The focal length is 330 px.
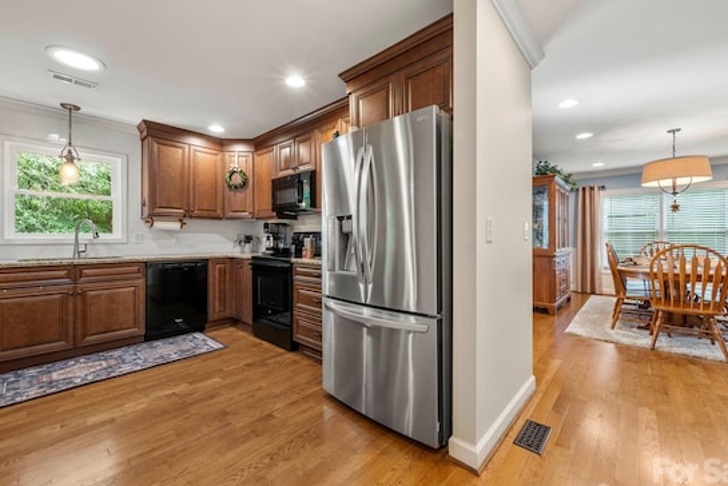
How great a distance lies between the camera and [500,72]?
180 centimetres

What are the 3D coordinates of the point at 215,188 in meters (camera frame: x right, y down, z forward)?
(-1.88, -0.68, 4.20)

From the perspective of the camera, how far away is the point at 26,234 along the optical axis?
10.6ft

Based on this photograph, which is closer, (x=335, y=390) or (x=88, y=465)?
(x=88, y=465)

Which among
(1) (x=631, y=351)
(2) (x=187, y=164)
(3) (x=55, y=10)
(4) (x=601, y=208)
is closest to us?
(3) (x=55, y=10)

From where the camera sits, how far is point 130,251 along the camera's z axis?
12.6 feet

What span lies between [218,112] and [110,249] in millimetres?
1975

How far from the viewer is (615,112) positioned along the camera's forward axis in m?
3.41

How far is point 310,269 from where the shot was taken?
2991 mm

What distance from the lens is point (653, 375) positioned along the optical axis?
2.58 metres

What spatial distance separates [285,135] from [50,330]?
9.53ft

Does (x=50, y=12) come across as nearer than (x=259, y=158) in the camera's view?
Yes

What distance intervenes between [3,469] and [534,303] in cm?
525

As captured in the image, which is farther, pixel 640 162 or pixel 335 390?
pixel 640 162

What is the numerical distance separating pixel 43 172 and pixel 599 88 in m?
5.34

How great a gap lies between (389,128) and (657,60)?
2.21 meters

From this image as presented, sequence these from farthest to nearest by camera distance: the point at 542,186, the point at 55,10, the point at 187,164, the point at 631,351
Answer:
the point at 542,186, the point at 187,164, the point at 631,351, the point at 55,10

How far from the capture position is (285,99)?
122 inches

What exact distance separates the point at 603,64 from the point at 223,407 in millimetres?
3659

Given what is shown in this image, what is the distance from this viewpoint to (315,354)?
117 inches

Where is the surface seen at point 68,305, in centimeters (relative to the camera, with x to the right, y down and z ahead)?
(-270, 57, 299)

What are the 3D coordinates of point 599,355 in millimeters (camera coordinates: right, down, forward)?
(2167, 1046, 3019)

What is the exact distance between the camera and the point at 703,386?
7.82 feet
